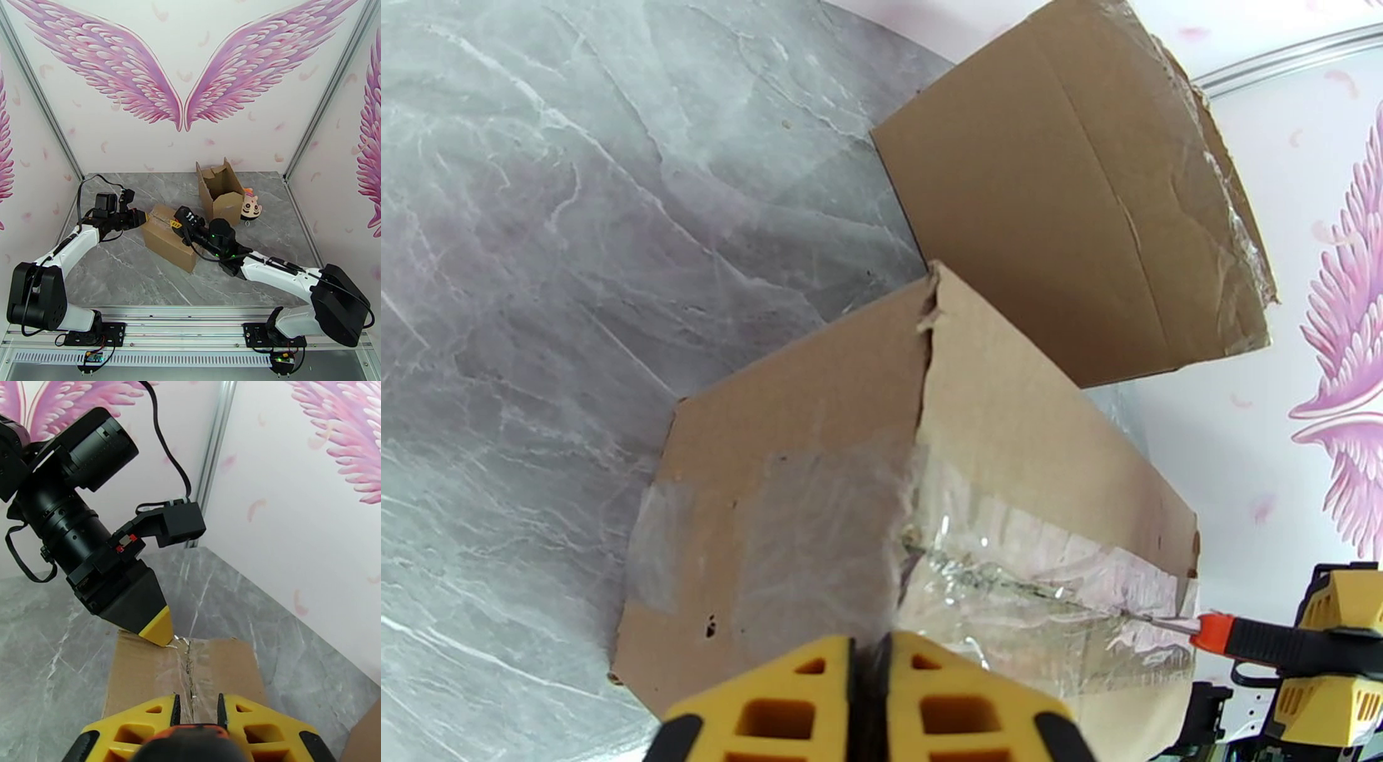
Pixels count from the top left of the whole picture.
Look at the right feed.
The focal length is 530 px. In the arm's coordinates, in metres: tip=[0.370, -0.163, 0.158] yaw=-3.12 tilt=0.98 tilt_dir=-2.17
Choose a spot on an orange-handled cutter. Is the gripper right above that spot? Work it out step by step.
Orange-handled cutter: pixel (1244, 640)
Where the gripper would land: (760, 619)
Error right in the picture ≈ 0.121 m
Error up in the picture ≈ -0.025 m
Picture right, in the arm's axes = (cos(yaw), sin(yaw)) = (cos(-3.12), sin(-3.12)) = (-1.000, -0.022)
Picture up, in the arm's axes = (-sin(yaw), cos(yaw)) = (0.022, -1.000)
Move = error right × picture right + error up × picture up = 0.121 × (-1.000, -0.022) + (-0.025) × (0.022, -1.000) = (-0.122, 0.022) m
New position = tip + move = (0.370, -0.163) + (-0.122, 0.022) = (0.248, -0.141) m
Length of the move = √((-0.122)² + 0.022²) = 0.124 m
Lined up (within 0.02 m)? 0.124 ≥ 0.02, so no
